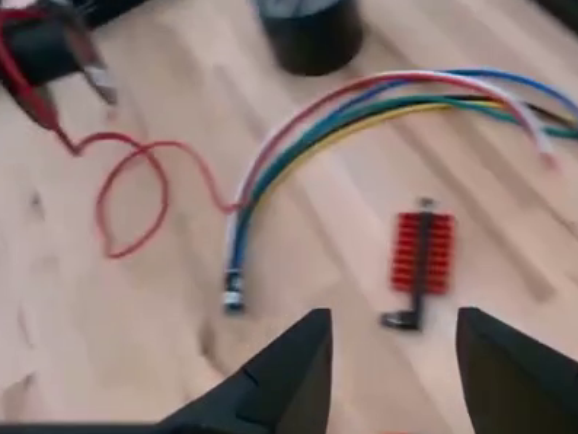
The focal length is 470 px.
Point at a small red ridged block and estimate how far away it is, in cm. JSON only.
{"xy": [408, 219], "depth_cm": 38.6}
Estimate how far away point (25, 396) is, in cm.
39.1
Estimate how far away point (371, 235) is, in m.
0.40
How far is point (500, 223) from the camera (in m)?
0.39
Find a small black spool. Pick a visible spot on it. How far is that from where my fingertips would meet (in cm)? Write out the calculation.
Where the fingertips would meet: at (396, 333), depth ≈ 10.9 cm
Small black spool: at (312, 22), depth ≈ 42.7 cm
Ahead = object depth - fingertip depth = 42.7 - 10.9 = 31.8 cm
Right of the fingertips ≈ -4.5 cm
Down from the fingertips ≈ -22.7 cm
Distance = sqrt(ahead^2 + right^2 + down^2) = sqrt(31.8^2 + (-4.5)^2 + (-22.7)^2) = 39.3 cm
